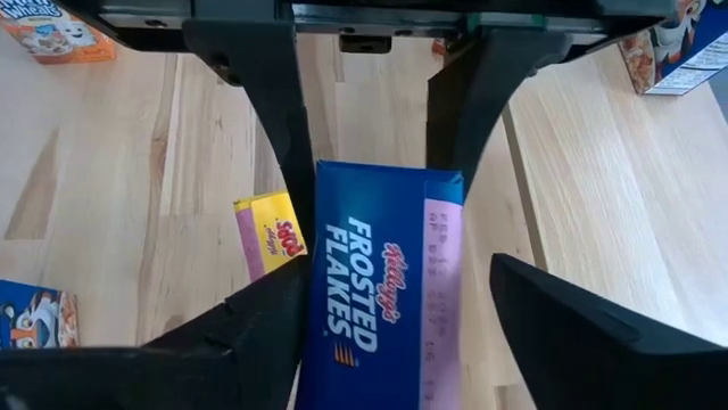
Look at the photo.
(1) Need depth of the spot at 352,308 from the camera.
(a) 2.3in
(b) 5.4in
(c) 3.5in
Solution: c
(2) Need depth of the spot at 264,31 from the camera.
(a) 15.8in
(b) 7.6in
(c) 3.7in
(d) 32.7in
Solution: c
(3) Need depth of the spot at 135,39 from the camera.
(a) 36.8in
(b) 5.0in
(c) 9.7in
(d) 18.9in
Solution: b
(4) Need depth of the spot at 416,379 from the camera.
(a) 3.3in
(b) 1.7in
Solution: a
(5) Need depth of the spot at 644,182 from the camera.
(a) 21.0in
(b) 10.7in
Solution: b
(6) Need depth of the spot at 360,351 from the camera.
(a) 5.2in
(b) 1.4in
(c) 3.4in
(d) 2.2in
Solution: c
